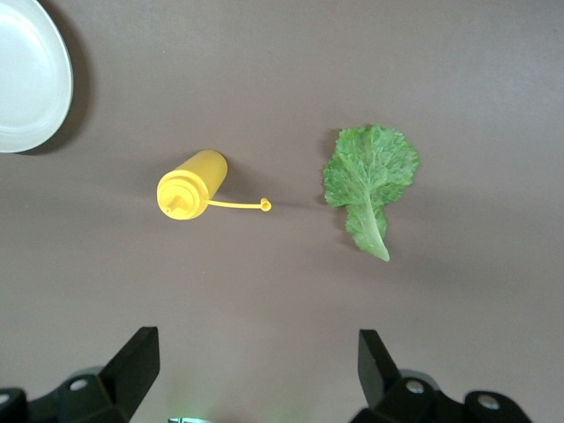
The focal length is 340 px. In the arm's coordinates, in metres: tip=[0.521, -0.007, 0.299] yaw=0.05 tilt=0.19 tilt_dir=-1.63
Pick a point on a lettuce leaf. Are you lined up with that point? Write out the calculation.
Lettuce leaf: at (373, 165)
Where the gripper would land: (278, 190)
Error right in the image ≈ 0.119 m
Error up in the image ≈ 0.036 m
Image right, in the arm's axes = (cos(yaw), sin(yaw)) = (cos(0.05), sin(0.05)) = (0.999, 0.050)
Image up, in the arm's axes = (-sin(yaw), cos(yaw)) = (-0.050, 0.999)
Move = error right · image right + error up · image up = 0.119 · (0.999, 0.050) + 0.036 · (-0.050, 0.999) = (0.117, 0.042) m
New position = tip + move = (0.521, -0.007) + (0.117, 0.042) = (0.638, 0.035) m
Length of the move = √(0.117² + 0.042²) = 0.124 m
Lined up (within 0.02 m)? 0.124 ≥ 0.02, so no
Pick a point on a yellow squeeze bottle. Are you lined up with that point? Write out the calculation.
Yellow squeeze bottle: at (187, 189)
Where the gripper would land: (278, 190)
Error right in the image ≈ -0.076 m
Error up in the image ≈ 0.037 m
Image right, in the arm's axes = (cos(yaw), sin(yaw)) = (cos(0.05), sin(0.05)) = (0.999, 0.050)
Image up, in the arm's axes = (-sin(yaw), cos(yaw)) = (-0.050, 0.999)
Move = error right · image right + error up · image up = -0.076 · (0.999, 0.050) + 0.037 · (-0.050, 0.999) = (-0.078, 0.033) m
New position = tip + move = (0.521, -0.007) + (-0.078, 0.033) = (0.443, 0.026) m
Length of the move = √((-0.078)² + 0.033²) = 0.085 m
Lined up (within 0.02 m)? 0.085 ≥ 0.02, so no
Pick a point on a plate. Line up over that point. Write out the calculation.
Plate: at (36, 70)
Where the gripper would land: (278, 190)
Error right in the image ≈ -0.288 m
Error up in the image ≈ 0.151 m
Image right, in the arm's axes = (cos(yaw), sin(yaw)) = (cos(0.05), sin(0.05)) = (0.999, 0.050)
Image up, in the arm's axes = (-sin(yaw), cos(yaw)) = (-0.050, 0.999)
Move = error right · image right + error up · image up = -0.288 · (0.999, 0.050) + 0.151 · (-0.050, 0.999) = (-0.295, 0.136) m
New position = tip + move = (0.521, -0.007) + (-0.295, 0.136) = (0.226, 0.129) m
Length of the move = √((-0.295)² + 0.136²) = 0.325 m
Lined up already (within 0.02 m)? 0.325 ≥ 0.02, so no
